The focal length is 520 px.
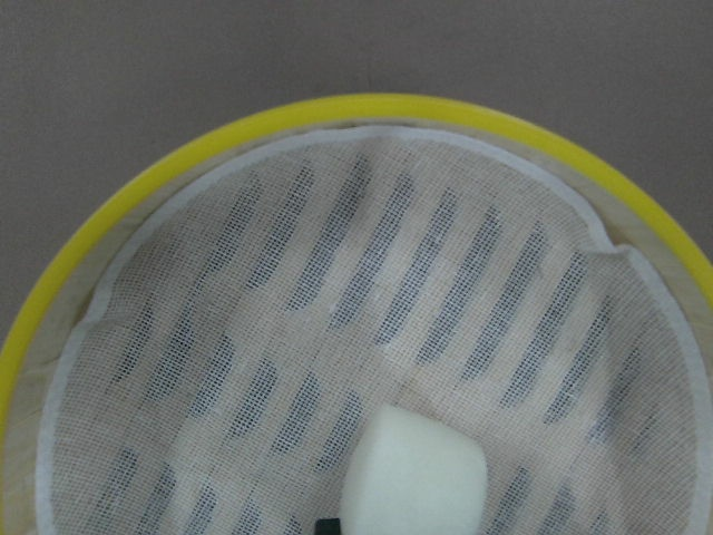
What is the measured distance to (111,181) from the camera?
7.73 inches

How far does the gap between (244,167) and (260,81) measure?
0.179 ft

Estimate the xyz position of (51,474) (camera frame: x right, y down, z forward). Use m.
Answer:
(-0.094, 0.063, 0.159)

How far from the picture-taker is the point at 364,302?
17.3 centimetres

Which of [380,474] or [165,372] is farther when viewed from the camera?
[165,372]

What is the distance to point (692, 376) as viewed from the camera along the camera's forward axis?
15.7cm

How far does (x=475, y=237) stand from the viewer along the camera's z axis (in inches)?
6.71

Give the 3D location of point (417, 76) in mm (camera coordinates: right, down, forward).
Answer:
(22, -71, 191)

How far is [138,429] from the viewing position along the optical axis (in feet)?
0.573

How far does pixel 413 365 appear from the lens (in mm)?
174

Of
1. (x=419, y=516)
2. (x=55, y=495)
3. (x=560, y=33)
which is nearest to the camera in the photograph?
(x=419, y=516)

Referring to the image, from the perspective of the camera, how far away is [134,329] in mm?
172

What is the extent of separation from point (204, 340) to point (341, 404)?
51 millimetres

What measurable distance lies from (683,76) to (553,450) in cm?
14.3

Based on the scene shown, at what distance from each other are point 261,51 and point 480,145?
0.311ft

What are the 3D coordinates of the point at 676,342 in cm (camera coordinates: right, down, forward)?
(9.8, 2.2, 15.8)

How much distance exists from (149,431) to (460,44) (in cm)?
17.6

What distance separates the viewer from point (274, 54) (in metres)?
0.192

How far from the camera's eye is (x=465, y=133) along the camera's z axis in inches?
5.65

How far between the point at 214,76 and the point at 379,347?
0.117m

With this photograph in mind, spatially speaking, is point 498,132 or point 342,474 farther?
point 342,474

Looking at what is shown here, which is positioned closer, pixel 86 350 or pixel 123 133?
pixel 86 350

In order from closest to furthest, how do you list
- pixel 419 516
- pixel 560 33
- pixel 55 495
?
pixel 419 516
pixel 55 495
pixel 560 33
